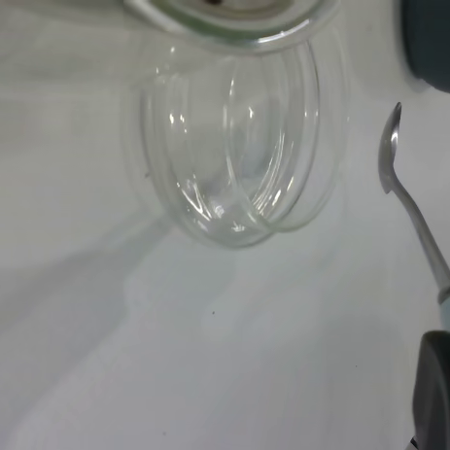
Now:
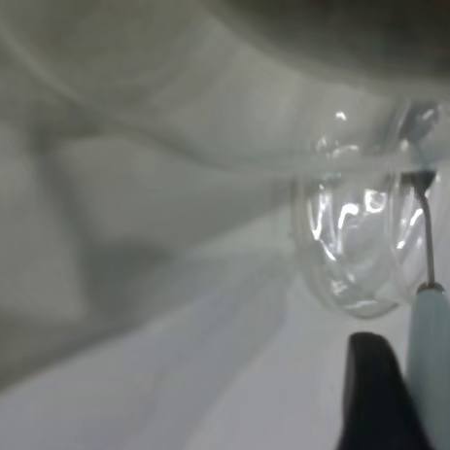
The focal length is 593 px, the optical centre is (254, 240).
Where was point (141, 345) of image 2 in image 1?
[14, 287]
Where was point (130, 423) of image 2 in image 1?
[15, 357]
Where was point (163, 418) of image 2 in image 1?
[49, 351]
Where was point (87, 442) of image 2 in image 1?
out of view
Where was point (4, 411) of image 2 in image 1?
out of view
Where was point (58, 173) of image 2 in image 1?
out of view
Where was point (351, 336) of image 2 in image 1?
on the gripper
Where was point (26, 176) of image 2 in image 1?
out of view
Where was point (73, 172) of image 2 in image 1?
out of view
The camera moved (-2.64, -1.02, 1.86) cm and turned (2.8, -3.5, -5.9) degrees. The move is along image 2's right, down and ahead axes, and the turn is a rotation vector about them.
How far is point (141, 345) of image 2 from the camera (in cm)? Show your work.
Same point in image 1: (14, 287)
Lens distortion: small
Without the rotation = (14, 287) rotated by (-2.8, 3.5, 5.9) degrees = (49, 292)
Disparity in x = 49 - 141 = -92 px
Pixels from centre = 49 - 254 = -205 px
Depth = (focal length * move right - pixels from centre * move ahead) / disparity = (593 * (-2.64) - (-205) * 1.86) / (-92) = (-1565.52 - (-381.3)) / (-92) = -1184.22 / (-92) = 12.9 cm
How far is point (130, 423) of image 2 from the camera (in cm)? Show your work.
Same point in image 1: (15, 357)
Lens distortion: small
Without the rotation = (15, 357) rotated by (-2.8, 3.5, 5.9) degrees = (42, 361)
Disparity in x = 42 - 130 = -88 px
Pixels from centre = 42 - 254 = -212 px
Depth = (focal length * move right - pixels from centre * move ahead) / disparity = (593 * (-2.64) - (-212) * 1.86) / (-88) = (-1565.52 - (-394.32)) / (-88) = -1171.2 / (-88) = 13.3 cm
